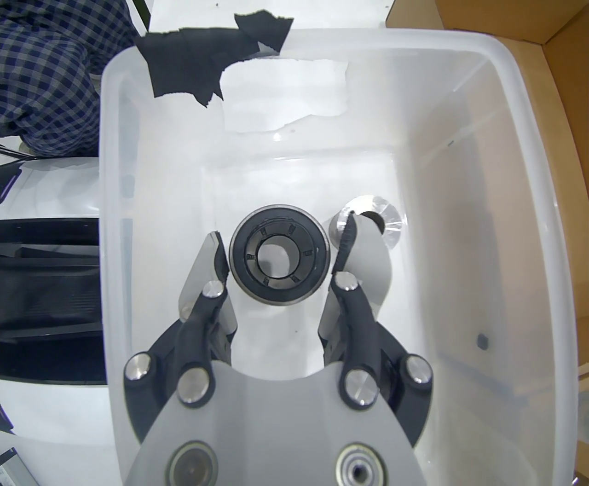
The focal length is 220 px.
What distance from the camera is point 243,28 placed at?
8.9 centimetres

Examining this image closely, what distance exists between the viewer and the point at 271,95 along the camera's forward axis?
0.122 meters

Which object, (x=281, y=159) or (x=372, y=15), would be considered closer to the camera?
(x=281, y=159)

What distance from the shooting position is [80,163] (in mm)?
422

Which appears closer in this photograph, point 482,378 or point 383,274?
point 383,274

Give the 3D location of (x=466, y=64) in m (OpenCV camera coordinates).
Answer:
(0.097, -0.089, 0.107)

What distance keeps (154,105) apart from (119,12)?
46.1 centimetres

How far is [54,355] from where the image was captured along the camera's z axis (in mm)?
433

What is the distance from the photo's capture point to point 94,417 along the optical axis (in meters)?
0.356

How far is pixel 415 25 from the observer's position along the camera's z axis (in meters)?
0.161

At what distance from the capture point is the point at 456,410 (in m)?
0.142

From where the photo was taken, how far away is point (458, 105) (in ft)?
0.407

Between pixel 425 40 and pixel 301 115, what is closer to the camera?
pixel 425 40

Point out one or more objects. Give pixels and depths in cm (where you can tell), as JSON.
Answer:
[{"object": "silver metal fitting", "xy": [388, 219], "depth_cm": 13.4}, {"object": "clear plastic bin", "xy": [106, 229]}]

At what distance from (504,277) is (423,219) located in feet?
0.229

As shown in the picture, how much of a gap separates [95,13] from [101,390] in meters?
0.654

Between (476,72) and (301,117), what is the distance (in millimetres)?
101

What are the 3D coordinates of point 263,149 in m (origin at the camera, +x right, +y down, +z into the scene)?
(-0.018, -0.067, 0.179)
